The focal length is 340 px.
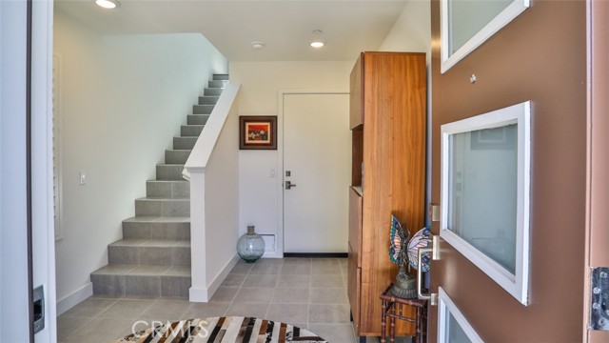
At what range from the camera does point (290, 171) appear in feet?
13.8

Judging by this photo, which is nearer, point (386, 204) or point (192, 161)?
point (386, 204)

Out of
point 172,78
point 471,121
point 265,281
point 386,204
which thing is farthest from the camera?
point 172,78

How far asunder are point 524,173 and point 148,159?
4185 millimetres

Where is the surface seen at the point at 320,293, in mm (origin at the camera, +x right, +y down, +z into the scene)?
(145, 1132, 3150)

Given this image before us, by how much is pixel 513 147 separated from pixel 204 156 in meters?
2.60

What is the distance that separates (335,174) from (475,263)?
11.0 feet

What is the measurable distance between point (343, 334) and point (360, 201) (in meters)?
1.05

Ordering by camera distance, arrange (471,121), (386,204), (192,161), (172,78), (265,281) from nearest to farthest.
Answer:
1. (471,121)
2. (386,204)
3. (192,161)
4. (265,281)
5. (172,78)

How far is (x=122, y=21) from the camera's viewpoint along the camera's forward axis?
113 inches

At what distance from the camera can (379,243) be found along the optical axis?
2066 millimetres

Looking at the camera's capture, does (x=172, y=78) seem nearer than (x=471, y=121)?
No

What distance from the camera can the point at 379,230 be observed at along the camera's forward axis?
2061 mm

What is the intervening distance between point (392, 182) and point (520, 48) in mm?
1411

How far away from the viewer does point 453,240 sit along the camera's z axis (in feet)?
3.24

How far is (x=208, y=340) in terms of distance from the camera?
200 cm

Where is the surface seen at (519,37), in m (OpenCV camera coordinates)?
(0.42, -0.26, 0.66)

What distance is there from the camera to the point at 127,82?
360 centimetres

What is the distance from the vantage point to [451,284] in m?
1.00

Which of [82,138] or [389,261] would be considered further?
[82,138]

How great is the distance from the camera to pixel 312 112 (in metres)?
4.16

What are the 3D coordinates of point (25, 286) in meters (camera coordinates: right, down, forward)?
(-0.39, 0.16, 0.47)

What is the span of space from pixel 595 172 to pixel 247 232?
3784 mm
